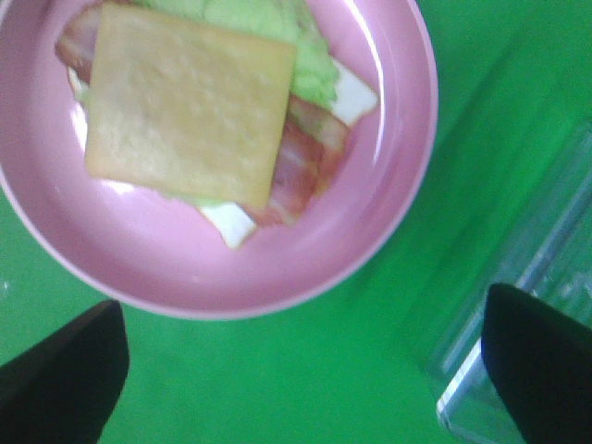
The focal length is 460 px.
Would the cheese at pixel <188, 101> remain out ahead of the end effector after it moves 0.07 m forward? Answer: yes
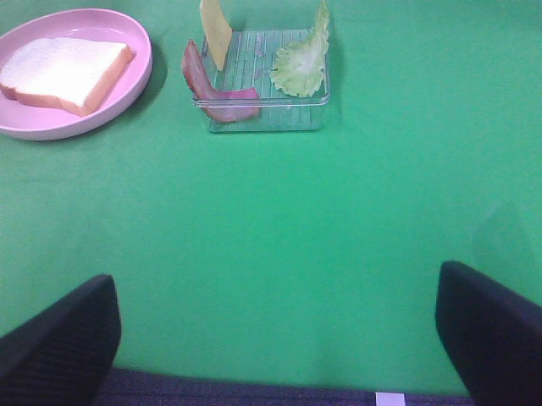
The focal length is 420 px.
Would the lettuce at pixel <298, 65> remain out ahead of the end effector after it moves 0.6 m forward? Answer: no
